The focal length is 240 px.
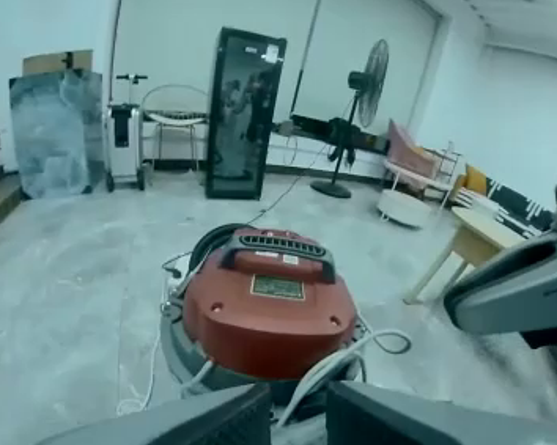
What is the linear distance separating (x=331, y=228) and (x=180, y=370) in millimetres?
1377

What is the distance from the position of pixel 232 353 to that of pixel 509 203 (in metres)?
4.067

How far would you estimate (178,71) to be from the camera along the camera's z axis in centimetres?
192.7

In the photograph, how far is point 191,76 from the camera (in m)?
1.985

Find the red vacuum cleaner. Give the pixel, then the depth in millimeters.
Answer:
(265, 308), 218 millimeters

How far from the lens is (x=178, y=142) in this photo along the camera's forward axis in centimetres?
202.5

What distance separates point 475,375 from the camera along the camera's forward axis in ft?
1.988

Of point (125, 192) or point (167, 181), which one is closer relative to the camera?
point (125, 192)

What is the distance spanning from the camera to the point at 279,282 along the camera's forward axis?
26.3 centimetres

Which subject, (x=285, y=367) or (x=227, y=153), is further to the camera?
(x=227, y=153)

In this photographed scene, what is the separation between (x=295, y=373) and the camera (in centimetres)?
20.3

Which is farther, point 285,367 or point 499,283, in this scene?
point 285,367

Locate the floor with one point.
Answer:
[0,329]

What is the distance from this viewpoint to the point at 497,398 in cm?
50.5

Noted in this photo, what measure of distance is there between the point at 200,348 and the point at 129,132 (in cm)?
160.1

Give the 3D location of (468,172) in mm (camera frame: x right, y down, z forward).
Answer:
(2596, -802, 2750)

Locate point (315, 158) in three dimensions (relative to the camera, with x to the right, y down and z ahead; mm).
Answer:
(405, -730, 2643)

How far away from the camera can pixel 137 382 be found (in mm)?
468

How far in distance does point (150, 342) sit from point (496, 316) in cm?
75.8
